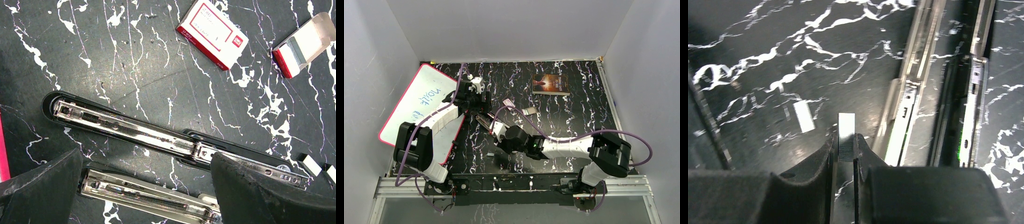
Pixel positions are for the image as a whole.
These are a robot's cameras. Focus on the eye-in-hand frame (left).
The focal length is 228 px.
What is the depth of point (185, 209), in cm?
22.6
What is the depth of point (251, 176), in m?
0.098
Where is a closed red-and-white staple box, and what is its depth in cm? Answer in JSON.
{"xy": [213, 34], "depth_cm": 22.5}
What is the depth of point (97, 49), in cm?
20.9
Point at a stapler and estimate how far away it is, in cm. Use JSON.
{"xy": [139, 131], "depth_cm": 20.2}
